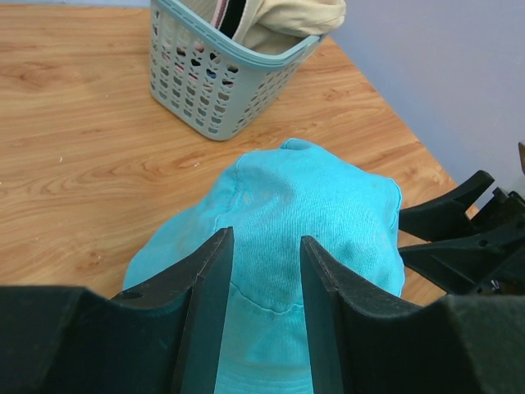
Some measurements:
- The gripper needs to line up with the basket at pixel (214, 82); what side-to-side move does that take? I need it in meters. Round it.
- left by 0.07m
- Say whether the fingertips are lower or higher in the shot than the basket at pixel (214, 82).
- lower
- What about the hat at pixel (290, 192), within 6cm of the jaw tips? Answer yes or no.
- yes
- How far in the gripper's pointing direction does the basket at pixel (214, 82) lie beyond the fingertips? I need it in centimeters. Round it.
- roughly 28cm
